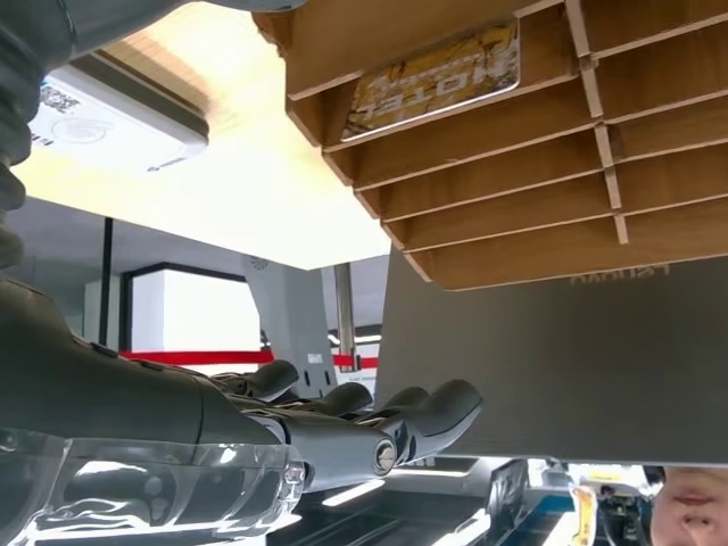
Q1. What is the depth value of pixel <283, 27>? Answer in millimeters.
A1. 188 millimeters

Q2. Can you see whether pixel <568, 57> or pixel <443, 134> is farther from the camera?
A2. pixel <443, 134>

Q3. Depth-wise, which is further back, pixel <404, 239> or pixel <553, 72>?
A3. pixel <404, 239>

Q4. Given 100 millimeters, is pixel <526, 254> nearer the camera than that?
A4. no

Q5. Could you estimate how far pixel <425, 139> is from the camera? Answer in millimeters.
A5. 208 millimeters

